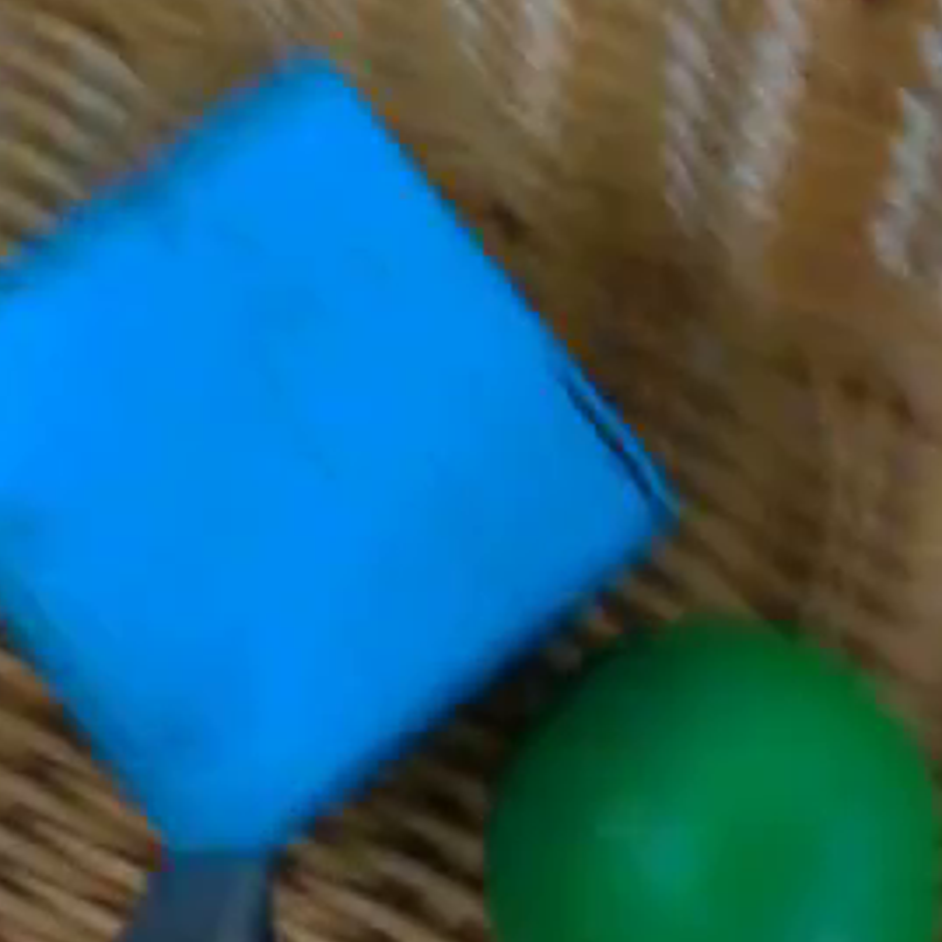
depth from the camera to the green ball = 20.9 centimeters.
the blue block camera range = 19.9 centimeters.
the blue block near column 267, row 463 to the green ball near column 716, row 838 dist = 5.8 centimeters.
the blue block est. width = 5.8 centimeters.
